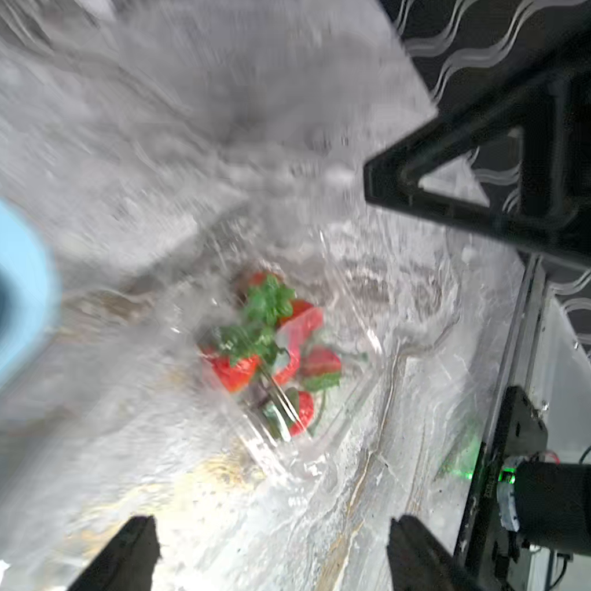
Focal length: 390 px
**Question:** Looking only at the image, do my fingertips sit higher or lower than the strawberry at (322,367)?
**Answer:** Lower.

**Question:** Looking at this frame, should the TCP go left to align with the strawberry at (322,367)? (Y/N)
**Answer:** N.

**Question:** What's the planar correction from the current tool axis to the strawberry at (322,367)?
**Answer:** Right by 2.6cm; down by 4.0cm.

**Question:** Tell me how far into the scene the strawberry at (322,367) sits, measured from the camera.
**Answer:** 23.7cm.

